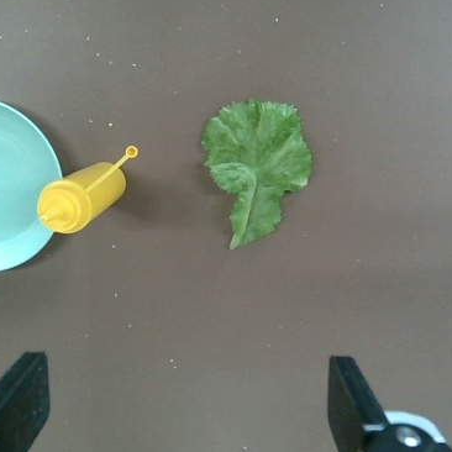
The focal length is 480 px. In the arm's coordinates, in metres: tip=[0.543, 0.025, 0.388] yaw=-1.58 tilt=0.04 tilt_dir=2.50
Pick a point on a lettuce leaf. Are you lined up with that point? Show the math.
Lettuce leaf: at (258, 162)
Spot straight below the gripper: (219, 194)
Error right in the picture: about 0.045 m
Error up in the picture: about 0.036 m
Picture right, in the arm's axes = (cos(yaw), sin(yaw)) = (cos(-1.58), sin(-1.58)) = (-0.009, -1.000)
Picture up, in the arm's axes = (-sin(yaw), cos(yaw)) = (1.000, -0.009)
Move = error right * picture right + error up * picture up = 0.045 * (-0.009, -1.000) + 0.036 * (1.000, -0.009) = (0.036, -0.045) m
Goal = tip + move = (0.543, 0.025) + (0.036, -0.045) = (0.579, -0.020) m
Distance to move = sqrt(0.036^2 + (-0.045)^2) = 0.058 m
Lined up (within 0.02 m)? 0.058 >= 0.02, so no
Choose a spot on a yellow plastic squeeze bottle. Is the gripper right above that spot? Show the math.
Yellow plastic squeeze bottle: at (71, 201)
Spot straight below the gripper: (219, 194)
Error right in the picture: about -0.119 m
Error up in the picture: about 0.019 m
Picture right, in the arm's axes = (cos(yaw), sin(yaw)) = (cos(-1.58), sin(-1.58)) = (-0.009, -1.000)
Picture up, in the arm's axes = (-sin(yaw), cos(yaw)) = (1.000, -0.009)
Move = error right * picture right + error up * picture up = -0.119 * (-0.009, -1.000) + 0.019 * (1.000, -0.009) = (0.020, 0.119) m
Goal = tip + move = (0.543, 0.025) + (0.020, 0.119) = (0.563, 0.144) m
Distance to move = sqrt(0.020^2 + 0.119^2) = 0.121 m
Lined up (within 0.02 m)? 0.121 >= 0.02, so no
